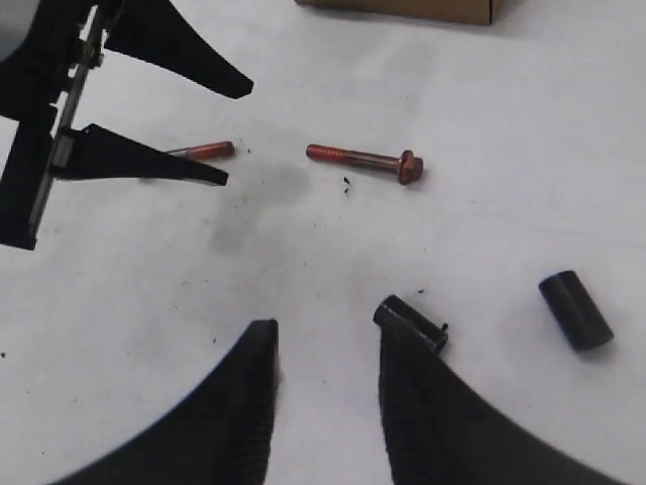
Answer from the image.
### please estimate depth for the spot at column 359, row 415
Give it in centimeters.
The spot at column 359, row 415 sits about 23.9 cm away.

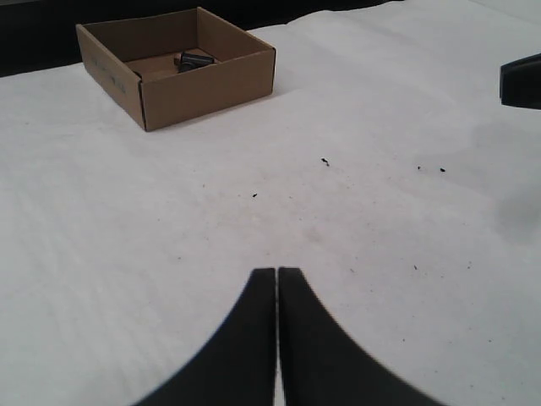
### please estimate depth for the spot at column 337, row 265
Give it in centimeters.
The spot at column 337, row 265 sits about 27.5 cm away.

